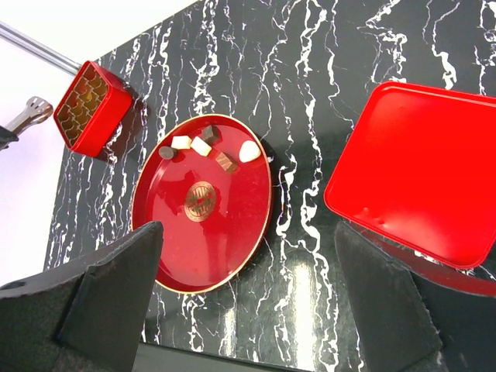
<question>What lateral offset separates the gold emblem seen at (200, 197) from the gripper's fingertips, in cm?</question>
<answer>Left 8.5 cm</answer>
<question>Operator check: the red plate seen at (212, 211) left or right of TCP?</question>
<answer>Left</answer>
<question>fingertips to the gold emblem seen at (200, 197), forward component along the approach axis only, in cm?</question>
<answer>24.8 cm</answer>
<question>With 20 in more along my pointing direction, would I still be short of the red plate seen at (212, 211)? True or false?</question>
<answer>False</answer>
